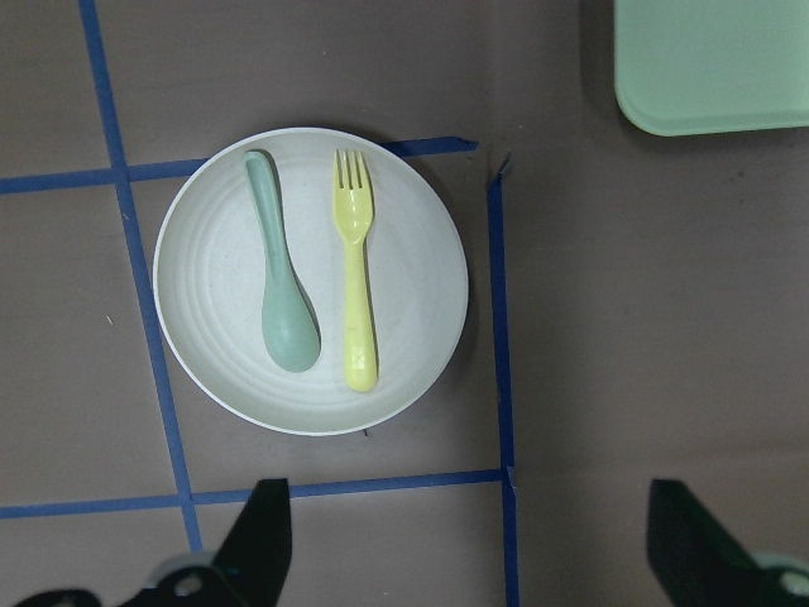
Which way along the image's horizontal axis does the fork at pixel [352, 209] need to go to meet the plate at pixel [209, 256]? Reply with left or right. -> left
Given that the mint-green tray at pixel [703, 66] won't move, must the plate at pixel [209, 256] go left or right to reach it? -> right
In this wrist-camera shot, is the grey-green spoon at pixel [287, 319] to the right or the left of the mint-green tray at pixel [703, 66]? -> left
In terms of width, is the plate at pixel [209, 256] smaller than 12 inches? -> yes
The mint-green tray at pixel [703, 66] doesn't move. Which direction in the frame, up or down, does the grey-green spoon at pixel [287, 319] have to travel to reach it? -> up
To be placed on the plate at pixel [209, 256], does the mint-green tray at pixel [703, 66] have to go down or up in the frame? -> down
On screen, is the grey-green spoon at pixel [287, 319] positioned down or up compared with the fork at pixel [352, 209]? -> down
